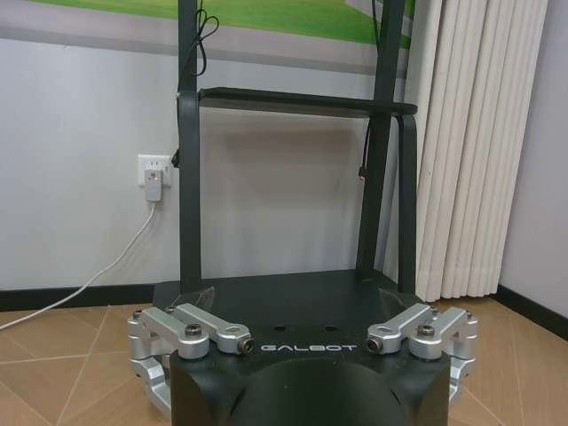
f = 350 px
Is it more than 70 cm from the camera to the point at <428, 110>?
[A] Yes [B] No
[A] Yes
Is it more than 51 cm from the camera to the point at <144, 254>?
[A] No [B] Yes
[B] Yes
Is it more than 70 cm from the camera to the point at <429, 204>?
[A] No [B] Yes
[B] Yes
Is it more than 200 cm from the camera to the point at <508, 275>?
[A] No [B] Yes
[A] No
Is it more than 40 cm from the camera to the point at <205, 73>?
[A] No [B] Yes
[B] Yes
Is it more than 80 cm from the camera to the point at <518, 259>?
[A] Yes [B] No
[A] Yes
